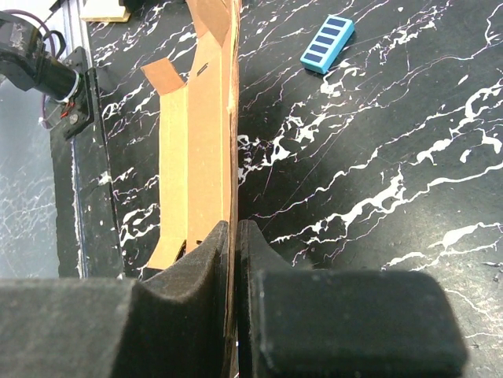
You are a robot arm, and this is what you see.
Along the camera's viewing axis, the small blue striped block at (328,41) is 0.32 m out.
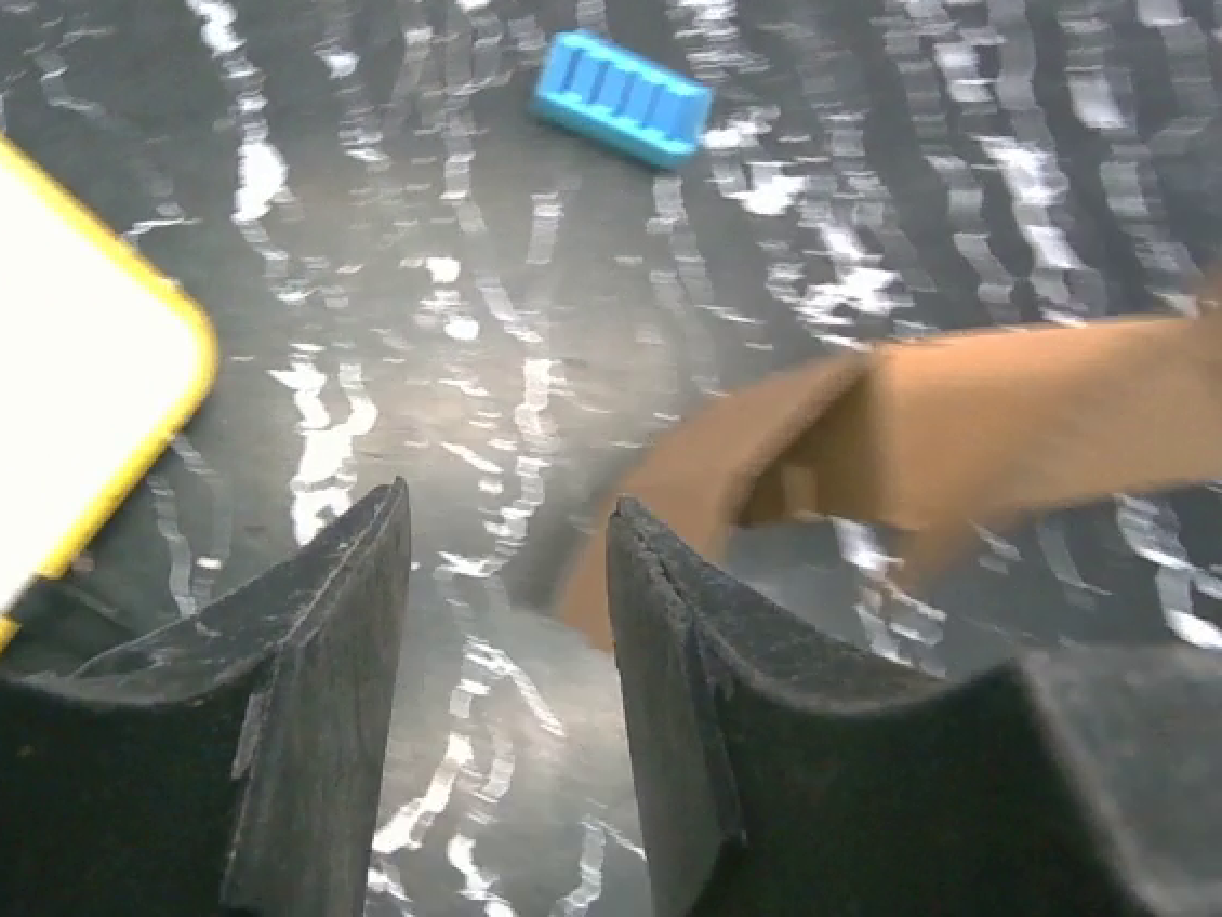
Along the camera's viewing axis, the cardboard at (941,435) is 0.23 m out.
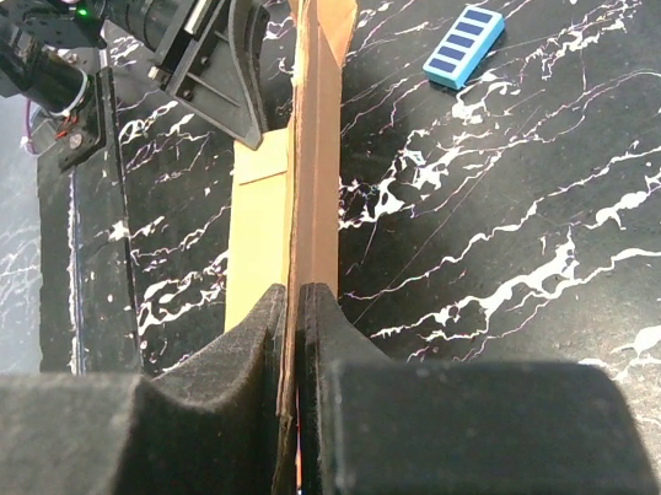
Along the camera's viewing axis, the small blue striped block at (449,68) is 0.34 m out.
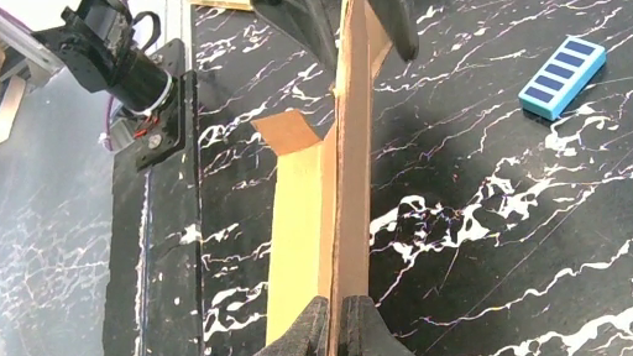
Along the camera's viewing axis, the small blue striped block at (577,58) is 0.33 m out.
